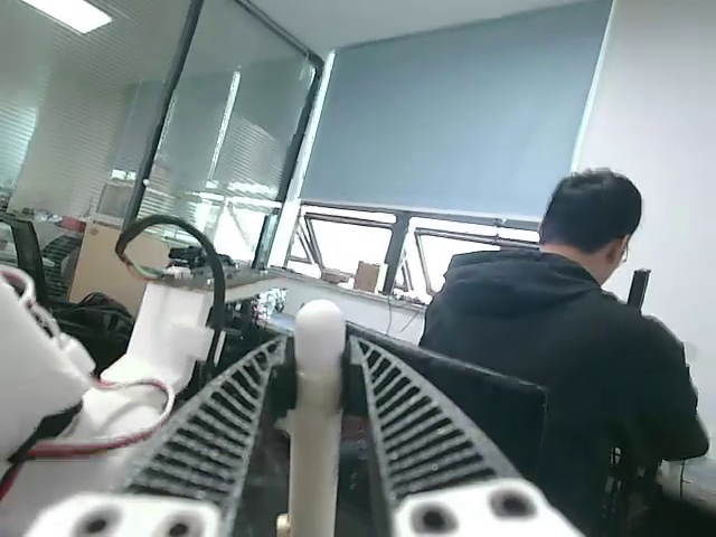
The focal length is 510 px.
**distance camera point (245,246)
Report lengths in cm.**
About 309 cm.

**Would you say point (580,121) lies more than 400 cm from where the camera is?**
No.

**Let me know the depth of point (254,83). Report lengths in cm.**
About 307 cm.

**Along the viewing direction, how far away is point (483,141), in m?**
About 2.42 m.

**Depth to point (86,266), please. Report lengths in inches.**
About 70 in.

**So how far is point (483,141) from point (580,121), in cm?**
About 43 cm.

